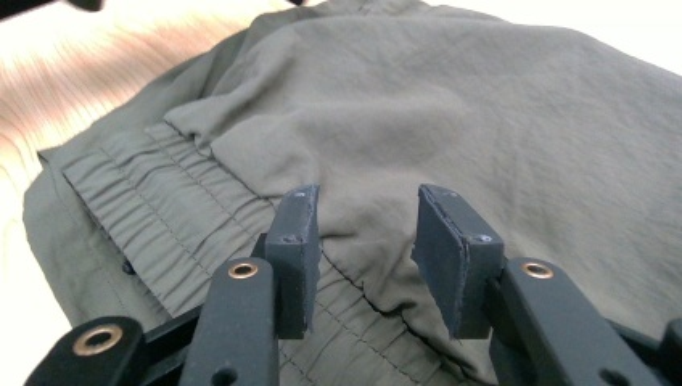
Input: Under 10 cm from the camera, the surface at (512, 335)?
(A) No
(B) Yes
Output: B
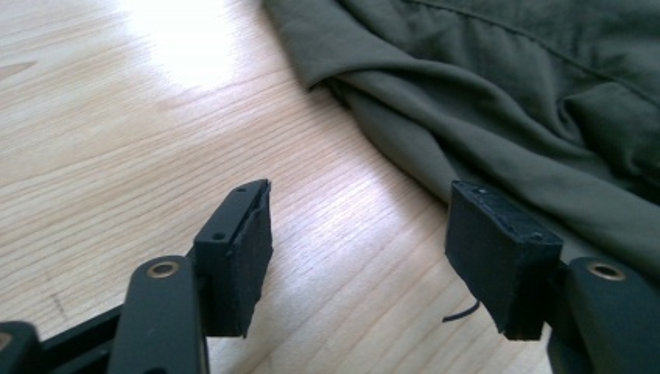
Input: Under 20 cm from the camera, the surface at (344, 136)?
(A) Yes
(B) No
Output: A
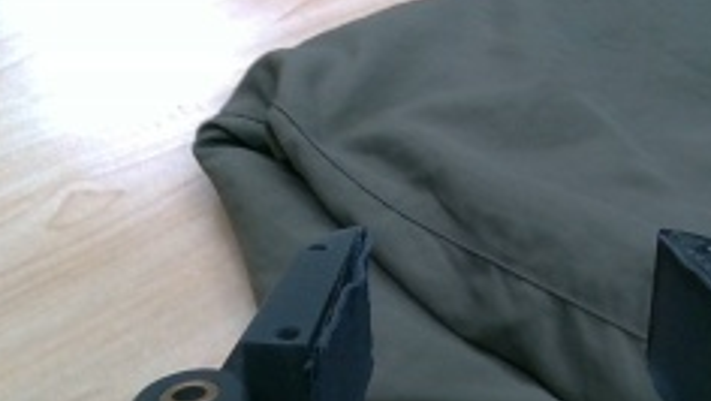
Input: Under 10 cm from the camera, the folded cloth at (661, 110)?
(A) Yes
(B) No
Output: B
